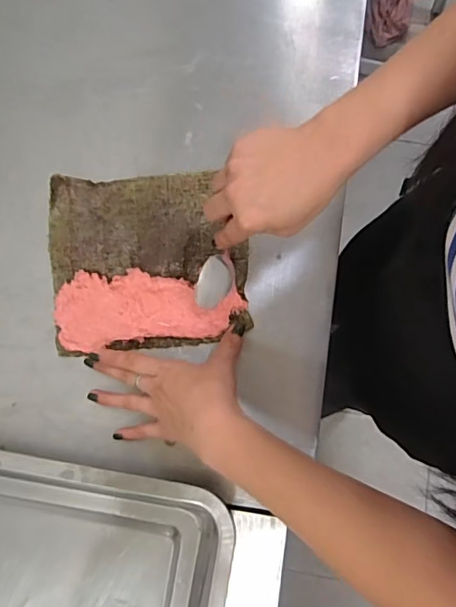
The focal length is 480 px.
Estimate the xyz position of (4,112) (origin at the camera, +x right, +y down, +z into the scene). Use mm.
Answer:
(-245, -210, 529)

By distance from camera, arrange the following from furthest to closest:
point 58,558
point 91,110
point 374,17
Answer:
point 374,17 → point 91,110 → point 58,558

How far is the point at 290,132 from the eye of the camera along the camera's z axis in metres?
0.355

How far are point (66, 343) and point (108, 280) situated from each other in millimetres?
74

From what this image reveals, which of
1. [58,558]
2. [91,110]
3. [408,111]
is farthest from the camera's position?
[91,110]

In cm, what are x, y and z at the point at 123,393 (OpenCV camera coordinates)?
(-10.1, 8.7, 46.6)

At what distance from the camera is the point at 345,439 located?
119.7 cm

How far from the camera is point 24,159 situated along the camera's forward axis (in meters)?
0.525

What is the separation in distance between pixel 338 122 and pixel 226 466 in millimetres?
262

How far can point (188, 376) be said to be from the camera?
0.407 m

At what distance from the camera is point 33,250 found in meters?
0.509

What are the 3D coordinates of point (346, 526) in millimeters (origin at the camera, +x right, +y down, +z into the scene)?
(76, 144, 310)

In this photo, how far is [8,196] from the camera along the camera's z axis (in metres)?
0.520

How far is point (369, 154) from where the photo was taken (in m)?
0.344

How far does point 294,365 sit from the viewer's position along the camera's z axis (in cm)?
47.6

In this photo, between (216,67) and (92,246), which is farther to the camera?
(216,67)

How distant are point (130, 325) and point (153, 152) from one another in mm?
197

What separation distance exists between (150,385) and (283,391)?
13.1 cm

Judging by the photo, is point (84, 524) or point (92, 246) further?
point (92, 246)

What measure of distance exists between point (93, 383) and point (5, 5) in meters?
0.447

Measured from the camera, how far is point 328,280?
19.53 inches

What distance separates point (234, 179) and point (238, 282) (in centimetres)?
15.3

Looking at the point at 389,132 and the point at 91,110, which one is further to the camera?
the point at 91,110
